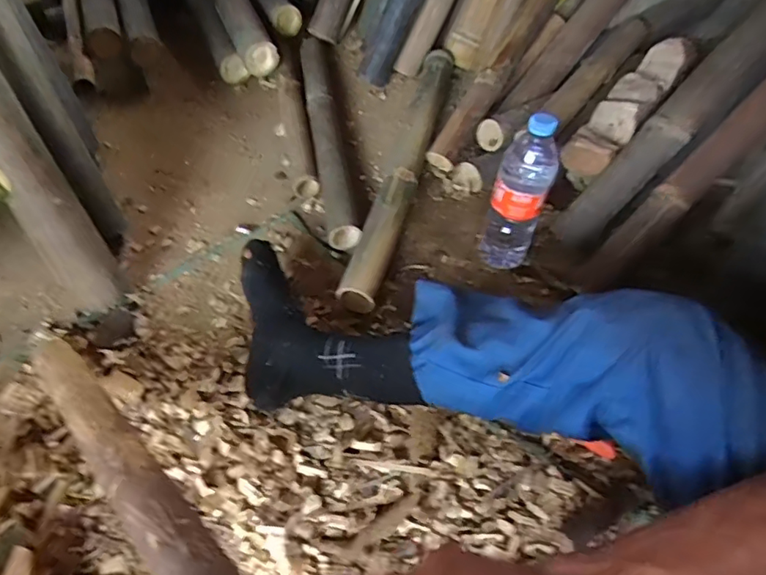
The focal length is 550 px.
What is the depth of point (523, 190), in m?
0.731
